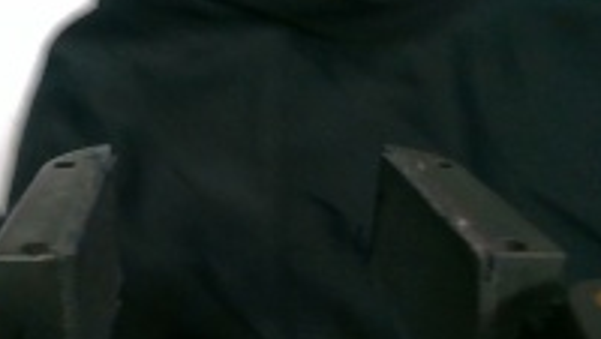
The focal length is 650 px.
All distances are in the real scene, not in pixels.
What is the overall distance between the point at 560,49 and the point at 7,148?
0.519 feet

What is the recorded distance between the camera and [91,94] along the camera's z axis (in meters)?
0.167

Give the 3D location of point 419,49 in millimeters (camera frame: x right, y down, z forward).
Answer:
(32, -33, 195)

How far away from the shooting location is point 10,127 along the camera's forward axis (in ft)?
0.519

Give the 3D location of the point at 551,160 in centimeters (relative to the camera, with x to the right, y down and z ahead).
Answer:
(6.7, -0.2, 18.8)

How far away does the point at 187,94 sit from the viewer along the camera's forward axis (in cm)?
17.3

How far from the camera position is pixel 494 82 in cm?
19.5

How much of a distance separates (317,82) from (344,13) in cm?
2.5

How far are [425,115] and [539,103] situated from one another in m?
0.035

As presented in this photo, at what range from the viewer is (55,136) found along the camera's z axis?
160 millimetres

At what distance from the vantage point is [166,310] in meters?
0.147

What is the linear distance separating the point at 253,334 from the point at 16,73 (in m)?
0.091

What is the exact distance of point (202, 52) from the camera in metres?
0.179

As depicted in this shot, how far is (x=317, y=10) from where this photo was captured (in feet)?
0.631

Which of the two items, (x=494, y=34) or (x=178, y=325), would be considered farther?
(x=494, y=34)

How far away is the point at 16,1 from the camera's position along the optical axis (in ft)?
0.569

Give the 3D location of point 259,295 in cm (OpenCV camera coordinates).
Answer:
(-1.0, 3.0, 15.4)

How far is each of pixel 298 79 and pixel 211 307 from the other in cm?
6.7

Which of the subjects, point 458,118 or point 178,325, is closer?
point 178,325
